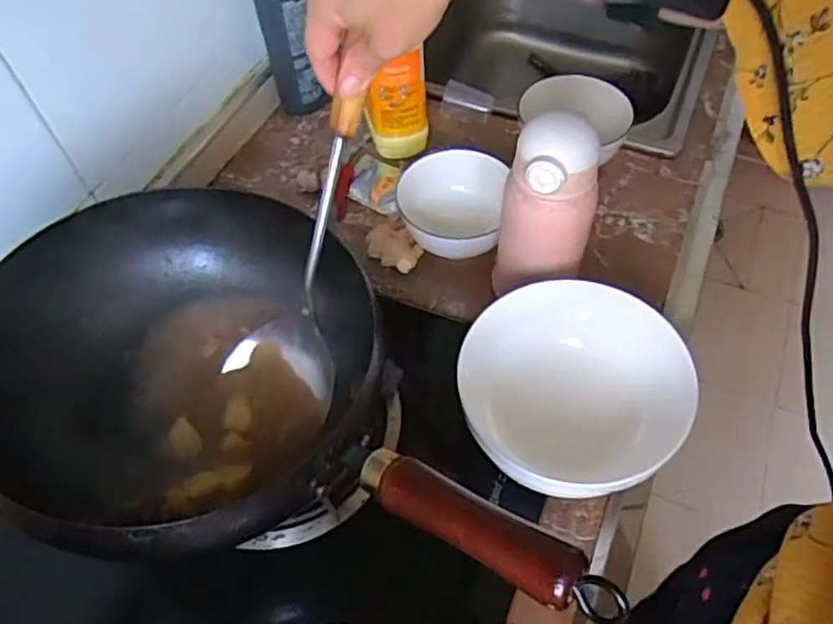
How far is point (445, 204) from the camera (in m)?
0.648
